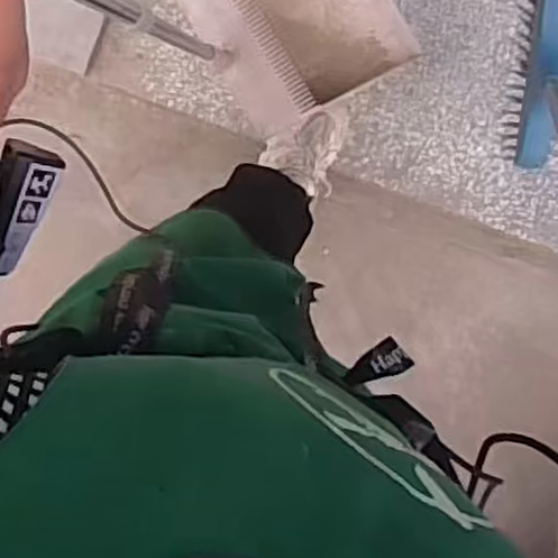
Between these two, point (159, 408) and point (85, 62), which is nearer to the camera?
point (159, 408)

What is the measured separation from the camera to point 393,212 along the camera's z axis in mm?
1335

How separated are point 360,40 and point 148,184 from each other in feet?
1.397

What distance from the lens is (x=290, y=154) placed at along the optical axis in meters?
1.215

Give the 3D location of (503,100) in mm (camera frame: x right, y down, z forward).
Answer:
(366, -291, 1286)

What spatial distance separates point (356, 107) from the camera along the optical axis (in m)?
1.285

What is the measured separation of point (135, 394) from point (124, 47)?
107.4cm

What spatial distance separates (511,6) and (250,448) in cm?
116.0

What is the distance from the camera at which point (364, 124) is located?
129.1cm

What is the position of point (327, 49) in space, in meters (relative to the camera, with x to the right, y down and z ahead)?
(0.068, -0.322, 1.112)

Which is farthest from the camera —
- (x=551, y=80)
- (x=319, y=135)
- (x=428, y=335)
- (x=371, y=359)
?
(x=428, y=335)

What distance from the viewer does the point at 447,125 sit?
1.300 meters

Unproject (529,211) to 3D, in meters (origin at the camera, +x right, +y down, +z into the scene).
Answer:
(0.418, -0.113, 1.325)

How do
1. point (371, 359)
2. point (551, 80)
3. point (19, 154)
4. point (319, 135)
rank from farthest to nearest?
1. point (319, 135)
2. point (551, 80)
3. point (371, 359)
4. point (19, 154)

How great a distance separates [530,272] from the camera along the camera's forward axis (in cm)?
135.8

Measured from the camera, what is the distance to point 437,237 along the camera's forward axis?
4.404ft

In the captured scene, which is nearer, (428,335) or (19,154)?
(19,154)

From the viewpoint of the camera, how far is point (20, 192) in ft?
1.387

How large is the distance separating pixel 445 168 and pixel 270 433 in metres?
1.081

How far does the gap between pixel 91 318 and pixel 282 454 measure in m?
0.265

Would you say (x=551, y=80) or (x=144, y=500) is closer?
(x=144, y=500)

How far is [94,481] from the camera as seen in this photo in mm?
244

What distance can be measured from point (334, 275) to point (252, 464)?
1082 millimetres
